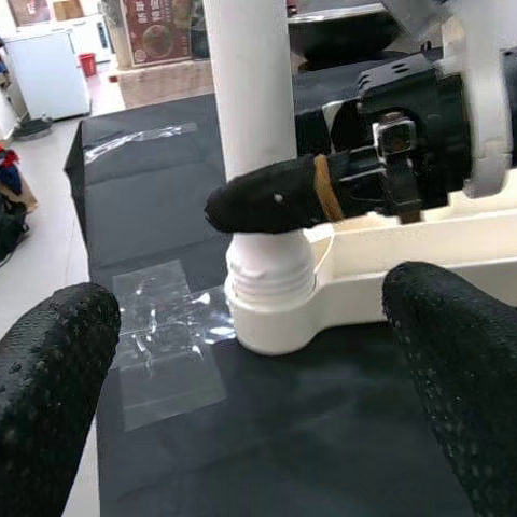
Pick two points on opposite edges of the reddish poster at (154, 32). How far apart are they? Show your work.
Physical span ≈ 17.6 cm
Endpoints: (129, 32), (189, 32)
Apparent span = 189 - 129 = 60 px
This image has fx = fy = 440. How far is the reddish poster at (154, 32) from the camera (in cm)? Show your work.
Distance = focal length * physical span / apparent span = 440 * 17.6 / 60 = 129.1 cm
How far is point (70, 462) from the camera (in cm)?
7.3
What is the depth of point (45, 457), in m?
0.064
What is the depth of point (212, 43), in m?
0.200
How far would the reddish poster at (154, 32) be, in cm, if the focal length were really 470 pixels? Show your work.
Distance = focal length * physical span / apparent span = 470 * 17.6 / 60 = 137.9 cm
